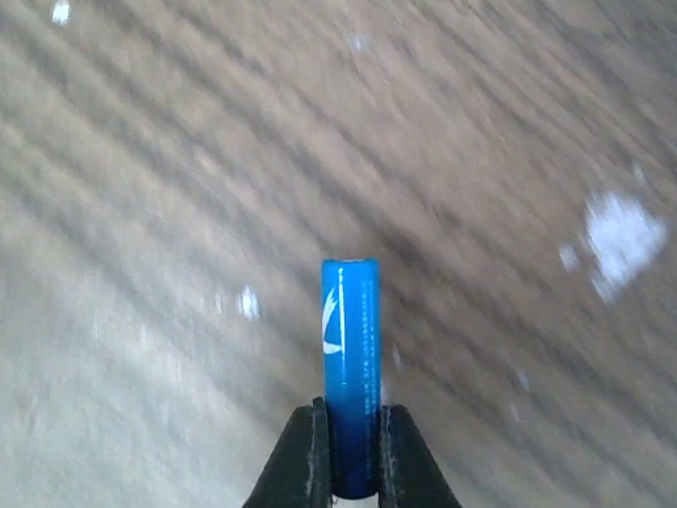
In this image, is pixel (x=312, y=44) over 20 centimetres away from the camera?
No
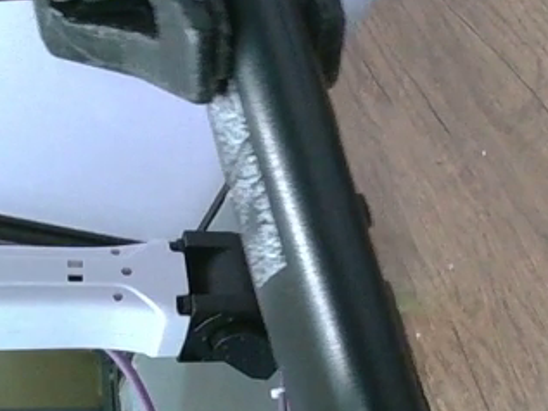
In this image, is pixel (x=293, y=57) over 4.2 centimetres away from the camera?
Yes
